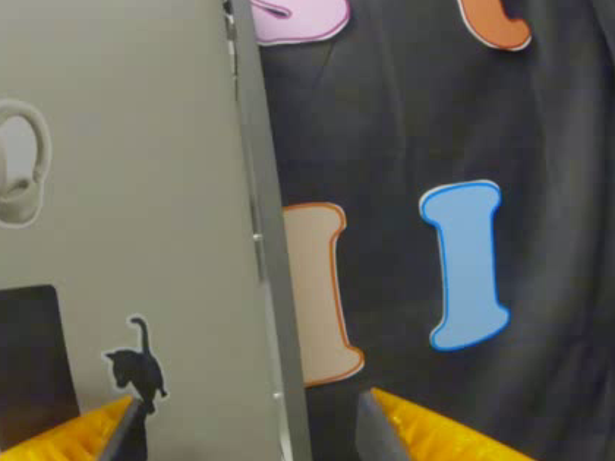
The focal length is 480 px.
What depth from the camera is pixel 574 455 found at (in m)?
0.849

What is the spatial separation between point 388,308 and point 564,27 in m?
0.757

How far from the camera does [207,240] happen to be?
0.891 feet

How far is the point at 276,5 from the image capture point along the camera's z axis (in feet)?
2.296

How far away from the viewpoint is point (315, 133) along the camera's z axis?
722 mm

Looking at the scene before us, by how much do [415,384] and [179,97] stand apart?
708 mm

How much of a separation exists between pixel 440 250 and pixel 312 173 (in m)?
0.263

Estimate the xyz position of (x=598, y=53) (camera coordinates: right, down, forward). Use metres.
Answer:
(0.653, -0.418, 0.820)

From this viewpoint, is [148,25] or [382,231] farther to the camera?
[382,231]

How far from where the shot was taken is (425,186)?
2.502 feet

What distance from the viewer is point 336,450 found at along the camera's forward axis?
748 mm

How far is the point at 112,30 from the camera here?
8.07 inches

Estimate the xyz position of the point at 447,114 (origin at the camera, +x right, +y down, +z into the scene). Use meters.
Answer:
(0.246, -0.221, 0.765)

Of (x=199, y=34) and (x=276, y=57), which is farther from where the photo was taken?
(x=276, y=57)

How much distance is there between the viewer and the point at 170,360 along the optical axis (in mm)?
220

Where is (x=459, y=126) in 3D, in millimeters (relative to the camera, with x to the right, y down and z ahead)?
(268, -200, 771)

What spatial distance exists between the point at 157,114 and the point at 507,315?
2.513 ft

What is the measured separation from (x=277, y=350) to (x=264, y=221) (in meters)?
0.106

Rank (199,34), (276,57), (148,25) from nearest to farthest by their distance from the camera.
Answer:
(148,25), (199,34), (276,57)

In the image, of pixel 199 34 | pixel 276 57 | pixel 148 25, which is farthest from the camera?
pixel 276 57

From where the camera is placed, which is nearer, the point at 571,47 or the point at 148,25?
the point at 148,25

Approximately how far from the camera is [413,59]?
75.2cm

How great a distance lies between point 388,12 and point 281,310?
2.193 ft
